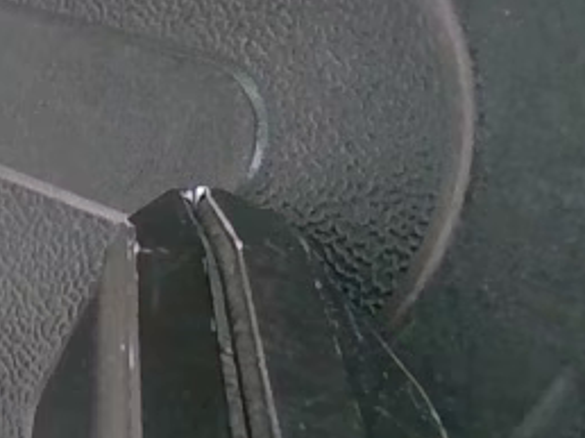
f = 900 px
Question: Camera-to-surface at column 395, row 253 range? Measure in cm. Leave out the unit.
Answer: 9.7

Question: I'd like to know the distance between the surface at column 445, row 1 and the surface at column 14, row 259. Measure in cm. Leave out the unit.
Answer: 6.2

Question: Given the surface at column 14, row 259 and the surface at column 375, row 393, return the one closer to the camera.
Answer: surface at column 375, row 393

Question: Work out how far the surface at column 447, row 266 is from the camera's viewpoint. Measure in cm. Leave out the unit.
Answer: 9.6

